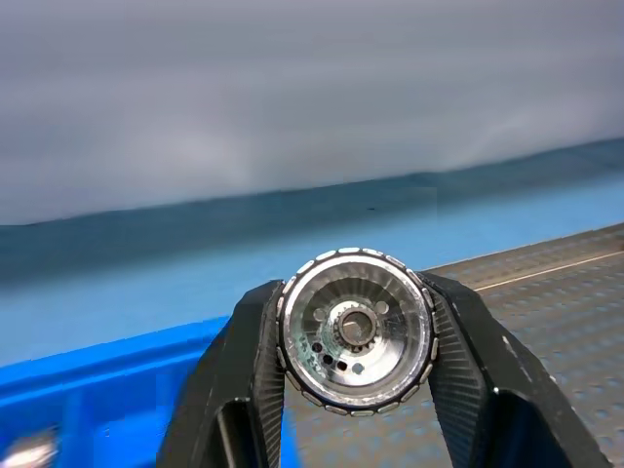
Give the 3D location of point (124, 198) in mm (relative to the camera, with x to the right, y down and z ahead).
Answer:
(-225, -42, 452)

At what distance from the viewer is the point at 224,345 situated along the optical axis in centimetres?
6.9

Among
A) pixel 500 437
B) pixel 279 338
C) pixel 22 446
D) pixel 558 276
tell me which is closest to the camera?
pixel 500 437

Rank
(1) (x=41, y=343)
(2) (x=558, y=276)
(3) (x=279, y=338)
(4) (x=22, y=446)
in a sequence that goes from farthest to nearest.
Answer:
(2) (x=558, y=276) → (1) (x=41, y=343) → (4) (x=22, y=446) → (3) (x=279, y=338)

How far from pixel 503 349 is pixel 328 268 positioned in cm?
3.8

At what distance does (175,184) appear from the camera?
1.522 ft

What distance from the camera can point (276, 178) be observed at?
502 mm

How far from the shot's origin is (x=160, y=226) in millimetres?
447

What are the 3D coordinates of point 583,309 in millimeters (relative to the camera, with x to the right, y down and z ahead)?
(246, 69, 346)

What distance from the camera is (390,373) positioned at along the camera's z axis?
0.080 metres

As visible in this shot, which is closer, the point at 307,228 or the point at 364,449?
the point at 364,449

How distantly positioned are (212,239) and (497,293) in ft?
0.992

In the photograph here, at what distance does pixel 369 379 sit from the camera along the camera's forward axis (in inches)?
3.19

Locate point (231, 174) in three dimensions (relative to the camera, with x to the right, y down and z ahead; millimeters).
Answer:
(-103, -75, 480)

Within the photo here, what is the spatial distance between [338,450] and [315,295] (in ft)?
0.658

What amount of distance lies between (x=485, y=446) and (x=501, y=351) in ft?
0.052

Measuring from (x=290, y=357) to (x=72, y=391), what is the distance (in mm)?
202

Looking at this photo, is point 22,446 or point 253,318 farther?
point 22,446

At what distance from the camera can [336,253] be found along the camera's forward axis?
0.087 meters

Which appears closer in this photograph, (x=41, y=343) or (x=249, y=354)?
(x=249, y=354)

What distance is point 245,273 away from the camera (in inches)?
15.44

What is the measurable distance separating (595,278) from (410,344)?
0.396 meters

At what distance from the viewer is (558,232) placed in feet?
1.505
